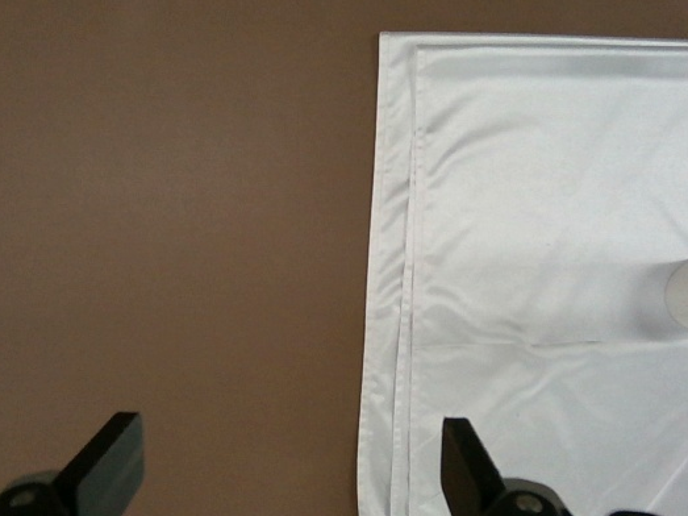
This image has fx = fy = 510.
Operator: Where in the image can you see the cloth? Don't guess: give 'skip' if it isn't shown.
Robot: <557, 190>
